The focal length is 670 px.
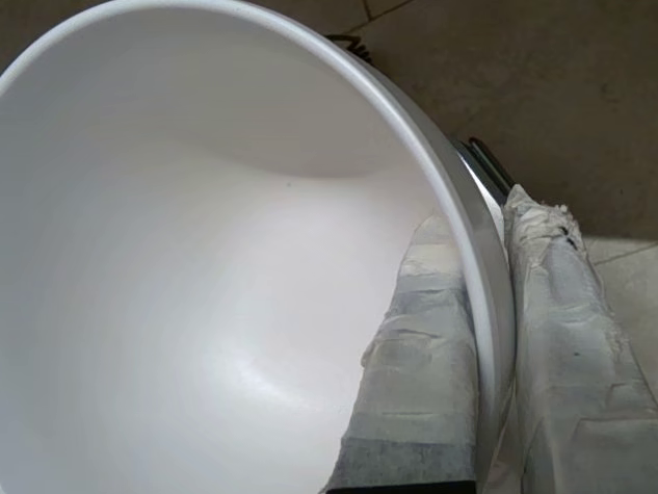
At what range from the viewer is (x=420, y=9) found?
742 millimetres

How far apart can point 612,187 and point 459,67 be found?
0.212m

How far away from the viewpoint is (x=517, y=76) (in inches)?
27.29

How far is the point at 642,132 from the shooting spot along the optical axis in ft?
2.071

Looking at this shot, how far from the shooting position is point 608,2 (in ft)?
2.102

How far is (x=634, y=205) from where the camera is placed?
640 millimetres

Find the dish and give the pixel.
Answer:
(183,296)

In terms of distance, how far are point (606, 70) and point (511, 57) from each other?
3.96 inches

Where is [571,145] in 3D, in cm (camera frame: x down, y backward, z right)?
(-10.6, -66.9, 25.2)

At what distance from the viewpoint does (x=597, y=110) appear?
2.143 ft

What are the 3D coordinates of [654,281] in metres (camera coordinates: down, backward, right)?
(0.034, -0.632, 0.327)

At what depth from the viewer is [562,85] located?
66.9 cm

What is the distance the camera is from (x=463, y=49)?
72.1 cm
